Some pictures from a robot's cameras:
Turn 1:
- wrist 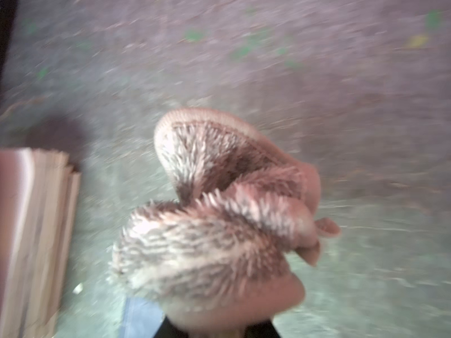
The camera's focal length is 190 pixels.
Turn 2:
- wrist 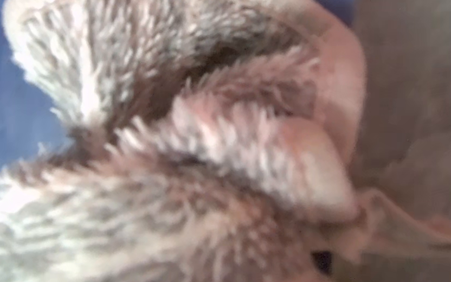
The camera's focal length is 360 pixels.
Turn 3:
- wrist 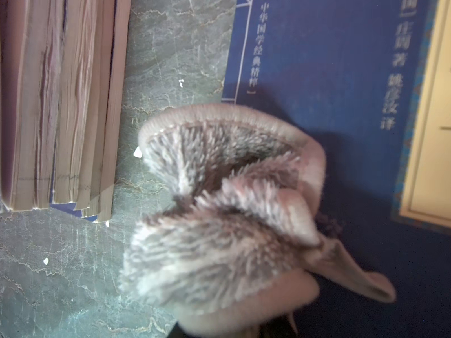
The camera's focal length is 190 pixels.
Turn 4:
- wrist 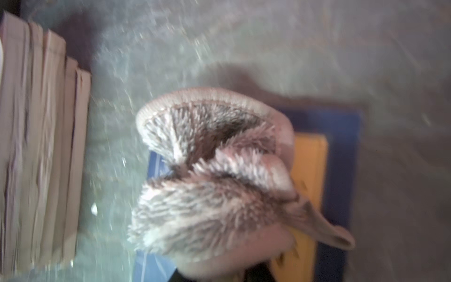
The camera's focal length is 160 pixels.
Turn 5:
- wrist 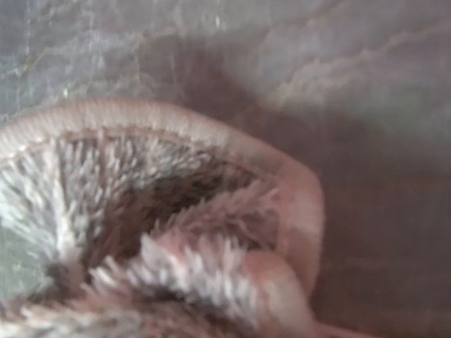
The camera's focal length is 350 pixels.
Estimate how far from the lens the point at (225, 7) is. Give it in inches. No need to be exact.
5 inches.
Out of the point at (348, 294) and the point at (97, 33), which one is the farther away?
The point at (97, 33).
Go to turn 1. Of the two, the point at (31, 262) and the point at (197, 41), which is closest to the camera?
The point at (31, 262).
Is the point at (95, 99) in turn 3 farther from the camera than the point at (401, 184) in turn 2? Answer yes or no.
Yes.
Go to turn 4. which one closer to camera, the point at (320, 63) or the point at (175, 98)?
The point at (175, 98).
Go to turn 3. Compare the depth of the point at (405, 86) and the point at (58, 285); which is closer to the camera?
The point at (405, 86).
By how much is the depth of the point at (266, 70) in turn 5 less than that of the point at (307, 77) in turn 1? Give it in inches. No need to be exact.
4 inches.
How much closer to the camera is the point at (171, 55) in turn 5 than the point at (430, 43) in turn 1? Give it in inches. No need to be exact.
3 inches.
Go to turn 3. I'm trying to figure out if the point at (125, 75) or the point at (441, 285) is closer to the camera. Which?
The point at (441, 285).
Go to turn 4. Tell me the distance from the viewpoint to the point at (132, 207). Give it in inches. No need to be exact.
6 inches.
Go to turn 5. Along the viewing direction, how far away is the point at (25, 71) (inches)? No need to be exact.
5 inches.
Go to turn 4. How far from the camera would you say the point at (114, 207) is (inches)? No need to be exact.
6 inches.
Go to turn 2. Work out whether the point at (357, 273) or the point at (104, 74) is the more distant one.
The point at (357, 273).
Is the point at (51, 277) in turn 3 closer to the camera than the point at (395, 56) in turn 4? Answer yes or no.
No.
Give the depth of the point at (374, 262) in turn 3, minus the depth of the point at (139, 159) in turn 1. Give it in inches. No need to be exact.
-7 inches.
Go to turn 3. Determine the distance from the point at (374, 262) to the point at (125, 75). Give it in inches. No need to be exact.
8 inches.
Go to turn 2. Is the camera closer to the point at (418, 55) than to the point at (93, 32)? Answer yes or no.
No.
